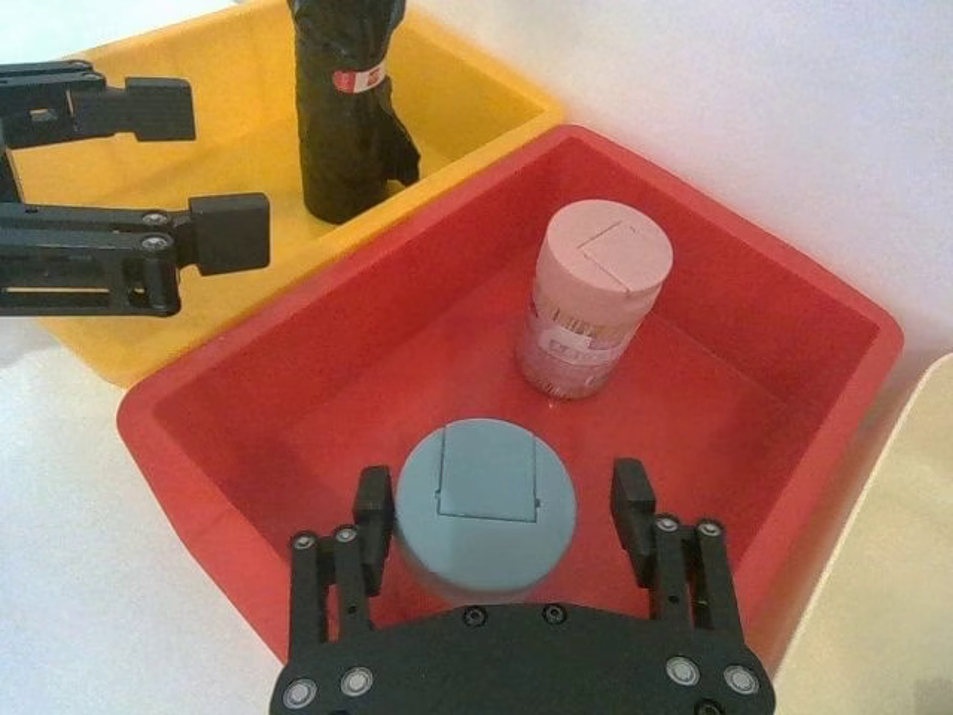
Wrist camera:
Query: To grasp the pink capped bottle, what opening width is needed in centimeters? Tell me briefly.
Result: The pink capped bottle measures 4.6 cm across.
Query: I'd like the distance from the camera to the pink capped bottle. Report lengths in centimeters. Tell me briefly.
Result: The depth of the pink capped bottle is 21.5 cm.
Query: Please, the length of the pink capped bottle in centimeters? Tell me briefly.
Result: A ruler laid along the pink capped bottle would read about 8.9 cm.
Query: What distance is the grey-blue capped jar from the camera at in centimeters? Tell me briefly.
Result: The distance from the camera to the grey-blue capped jar is 15.6 cm.
